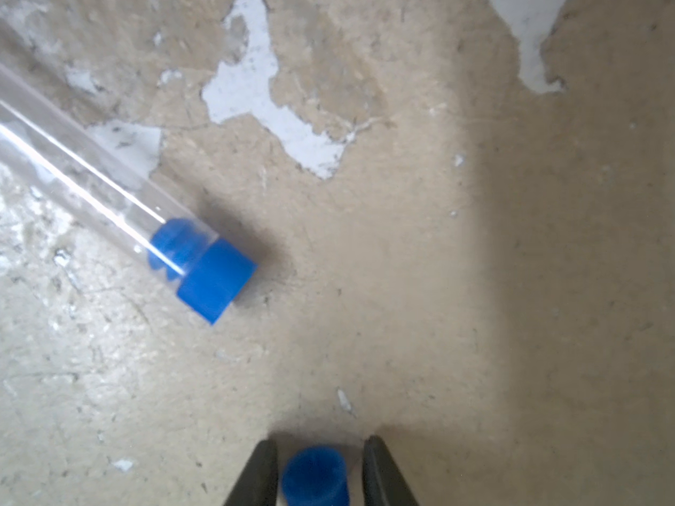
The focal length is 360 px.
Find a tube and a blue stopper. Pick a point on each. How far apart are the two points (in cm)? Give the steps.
Tube: pixel (34, 143), depth ≈ 7.9 cm
Blue stopper: pixel (315, 488), depth ≈ 9.1 cm
Difference in the image plane ≈ 10.0 cm
Depth difference = 9.1 - 7.9 = 1.2 cm
Straight-line distance = sqrt(difference in the image plane^2 + depth difference^2) = sqrt(10.0^2 + 1.2^2) = 10.1 cm
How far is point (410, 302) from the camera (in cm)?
9.3
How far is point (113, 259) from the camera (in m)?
0.085
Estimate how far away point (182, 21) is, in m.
0.078
